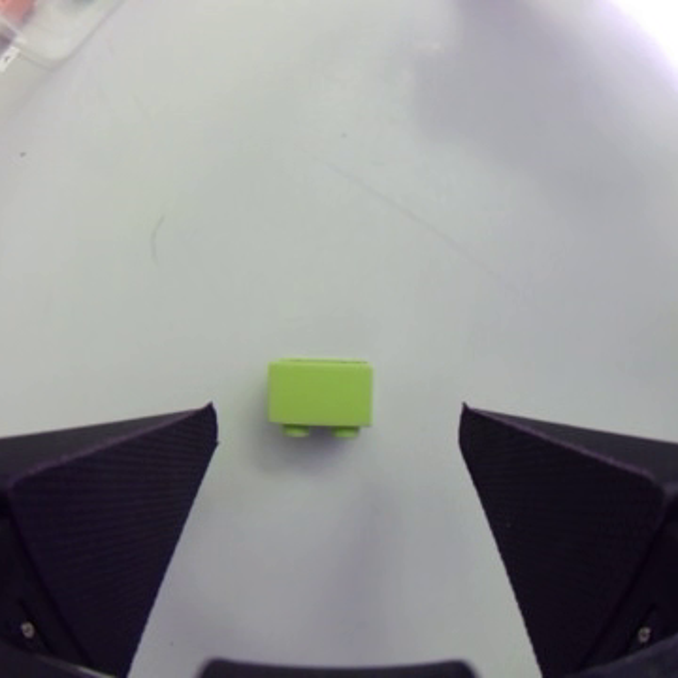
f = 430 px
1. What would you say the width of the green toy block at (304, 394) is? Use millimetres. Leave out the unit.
20
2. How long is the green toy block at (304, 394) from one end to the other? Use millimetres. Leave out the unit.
30
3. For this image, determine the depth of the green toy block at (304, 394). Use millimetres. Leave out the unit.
127
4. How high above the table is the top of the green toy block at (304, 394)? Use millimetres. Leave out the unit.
31
